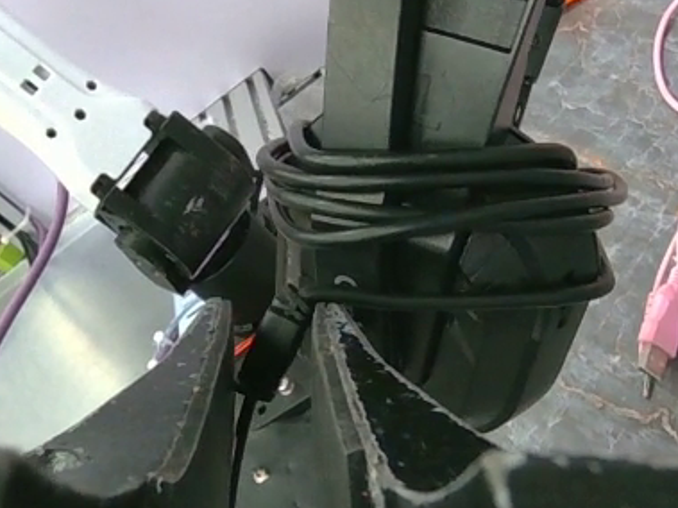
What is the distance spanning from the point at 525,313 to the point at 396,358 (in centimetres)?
2.7

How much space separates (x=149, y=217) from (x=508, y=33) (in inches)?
11.86

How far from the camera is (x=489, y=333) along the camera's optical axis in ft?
0.520

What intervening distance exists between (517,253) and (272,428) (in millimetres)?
322

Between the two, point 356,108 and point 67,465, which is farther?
point 356,108

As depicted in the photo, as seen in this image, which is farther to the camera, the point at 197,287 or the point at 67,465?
the point at 197,287

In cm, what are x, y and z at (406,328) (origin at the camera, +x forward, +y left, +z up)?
(15.8, -1.3, -1.5)

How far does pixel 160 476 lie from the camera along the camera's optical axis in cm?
6.7

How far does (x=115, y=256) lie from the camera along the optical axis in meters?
0.689

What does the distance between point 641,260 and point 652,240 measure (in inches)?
0.47

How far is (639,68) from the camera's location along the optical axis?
467 mm

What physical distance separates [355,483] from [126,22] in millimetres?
694

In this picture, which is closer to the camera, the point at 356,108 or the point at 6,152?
the point at 356,108

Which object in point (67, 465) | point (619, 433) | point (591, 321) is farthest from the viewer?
point (591, 321)

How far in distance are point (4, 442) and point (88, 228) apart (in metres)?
0.234

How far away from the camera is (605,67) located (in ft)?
1.588

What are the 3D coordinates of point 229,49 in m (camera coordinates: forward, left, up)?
(0.738, 0.107, 0.199)

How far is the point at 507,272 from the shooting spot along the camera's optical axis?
0.154 m

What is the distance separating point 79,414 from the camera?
0.573 metres

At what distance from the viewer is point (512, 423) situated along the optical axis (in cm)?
37.4

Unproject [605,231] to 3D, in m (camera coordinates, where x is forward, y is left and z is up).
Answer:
(0.410, -0.137, 0.012)

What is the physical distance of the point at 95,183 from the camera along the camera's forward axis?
1.329 ft

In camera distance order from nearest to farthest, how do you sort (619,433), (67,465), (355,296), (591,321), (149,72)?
1. (67,465)
2. (355,296)
3. (619,433)
4. (591,321)
5. (149,72)
